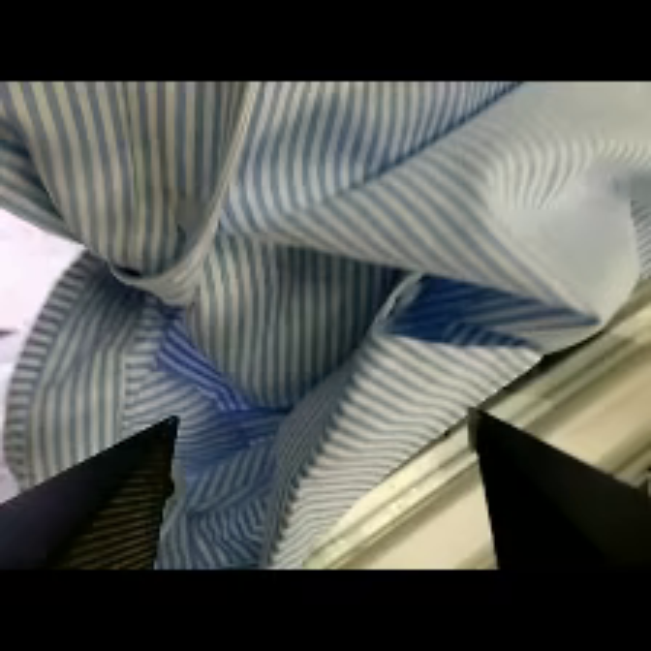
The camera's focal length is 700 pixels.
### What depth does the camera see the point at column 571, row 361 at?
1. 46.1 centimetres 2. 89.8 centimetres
1.

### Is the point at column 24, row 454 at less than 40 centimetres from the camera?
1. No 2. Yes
2.

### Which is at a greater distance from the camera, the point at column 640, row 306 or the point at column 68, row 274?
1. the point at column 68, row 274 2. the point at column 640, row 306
2.

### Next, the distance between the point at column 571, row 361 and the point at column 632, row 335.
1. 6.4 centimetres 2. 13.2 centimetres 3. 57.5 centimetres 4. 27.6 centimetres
1.

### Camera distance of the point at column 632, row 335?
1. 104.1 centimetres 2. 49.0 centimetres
2.

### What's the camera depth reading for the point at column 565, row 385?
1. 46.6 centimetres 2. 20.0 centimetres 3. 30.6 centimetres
1.

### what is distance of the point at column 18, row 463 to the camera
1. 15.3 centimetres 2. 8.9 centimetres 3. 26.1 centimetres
3.

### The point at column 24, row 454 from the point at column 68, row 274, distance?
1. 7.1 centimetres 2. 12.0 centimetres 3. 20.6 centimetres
1.

